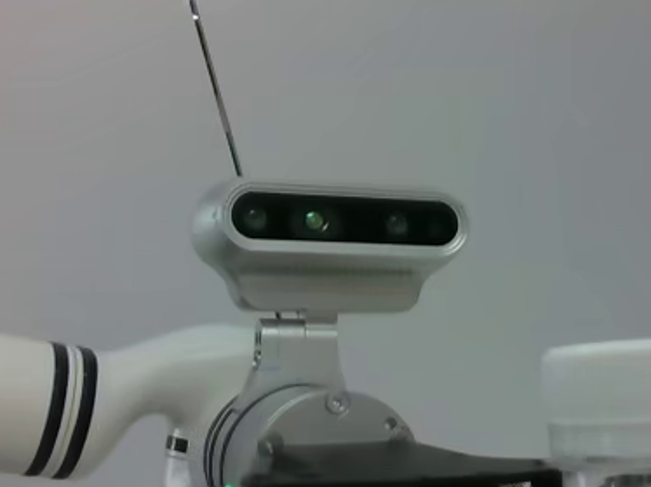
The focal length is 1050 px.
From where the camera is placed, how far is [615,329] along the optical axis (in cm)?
81.1

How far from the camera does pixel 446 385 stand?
0.798 meters

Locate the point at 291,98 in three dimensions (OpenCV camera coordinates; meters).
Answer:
(-0.024, -0.106, 0.777)

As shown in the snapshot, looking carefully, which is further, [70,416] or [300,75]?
[300,75]

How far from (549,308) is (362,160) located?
185 mm

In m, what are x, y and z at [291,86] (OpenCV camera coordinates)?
(-0.024, -0.114, 0.777)

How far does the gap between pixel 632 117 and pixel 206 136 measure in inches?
12.81

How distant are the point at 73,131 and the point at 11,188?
0.058 m

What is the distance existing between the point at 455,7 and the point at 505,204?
0.151m

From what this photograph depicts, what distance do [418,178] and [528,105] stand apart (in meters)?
0.101

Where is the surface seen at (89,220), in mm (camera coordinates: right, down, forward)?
(-165, -16, 760)

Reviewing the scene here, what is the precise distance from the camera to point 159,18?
2.501ft

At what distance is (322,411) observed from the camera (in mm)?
376

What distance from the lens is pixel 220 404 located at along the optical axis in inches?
17.01

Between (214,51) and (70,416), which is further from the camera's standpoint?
(214,51)

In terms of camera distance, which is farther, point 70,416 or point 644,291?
point 644,291

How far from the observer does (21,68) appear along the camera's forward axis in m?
0.750

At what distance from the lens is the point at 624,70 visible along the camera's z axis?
2.644ft

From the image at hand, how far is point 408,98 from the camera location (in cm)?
78.7

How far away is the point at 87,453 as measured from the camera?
0.435 m

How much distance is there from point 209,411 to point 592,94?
0.485 metres
